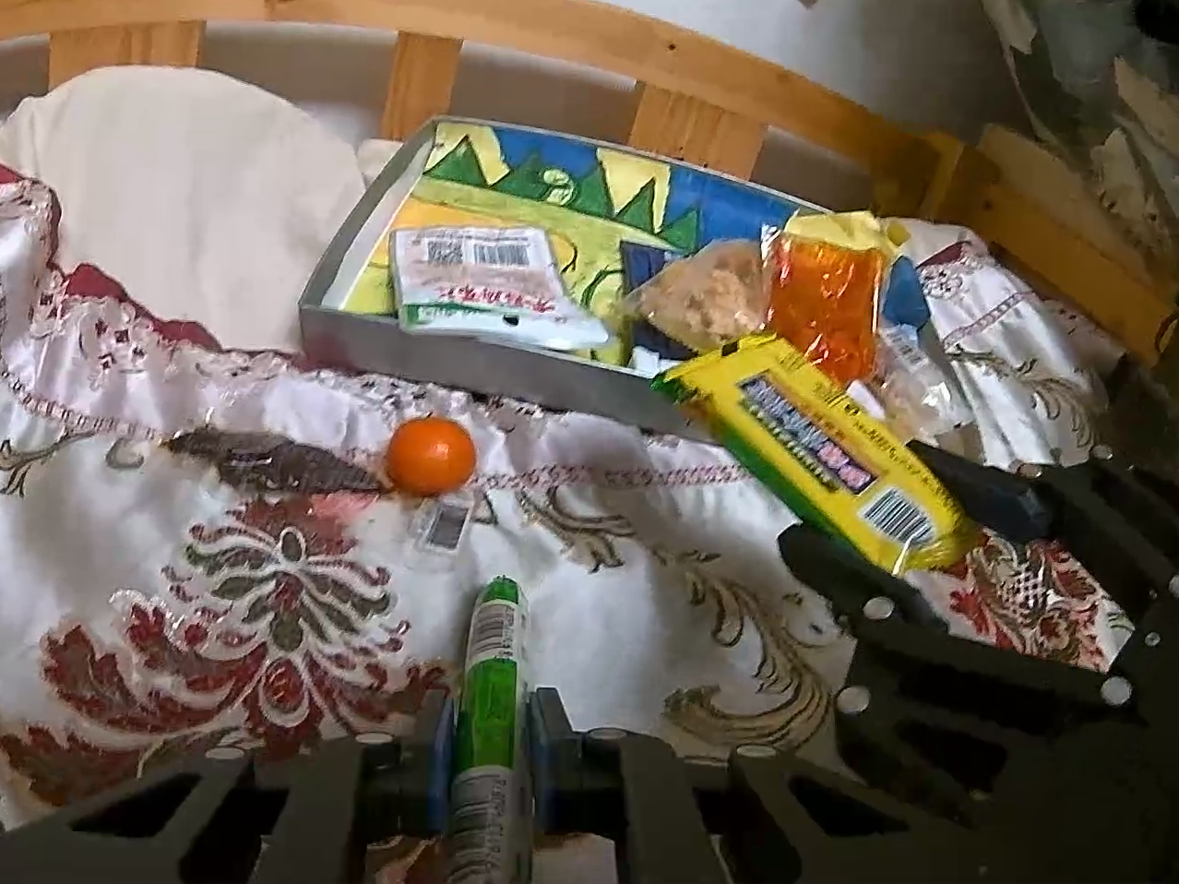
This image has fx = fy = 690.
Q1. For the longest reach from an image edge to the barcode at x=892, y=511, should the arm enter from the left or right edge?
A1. left

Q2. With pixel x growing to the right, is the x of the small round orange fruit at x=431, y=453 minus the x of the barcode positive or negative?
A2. negative

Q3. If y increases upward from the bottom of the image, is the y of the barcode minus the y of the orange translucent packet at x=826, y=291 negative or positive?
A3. negative

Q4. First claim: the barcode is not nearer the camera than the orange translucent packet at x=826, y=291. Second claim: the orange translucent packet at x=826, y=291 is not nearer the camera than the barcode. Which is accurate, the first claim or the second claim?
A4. the second claim

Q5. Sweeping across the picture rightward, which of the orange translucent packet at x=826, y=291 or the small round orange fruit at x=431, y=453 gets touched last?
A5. the orange translucent packet

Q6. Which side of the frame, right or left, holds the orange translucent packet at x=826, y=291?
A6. right

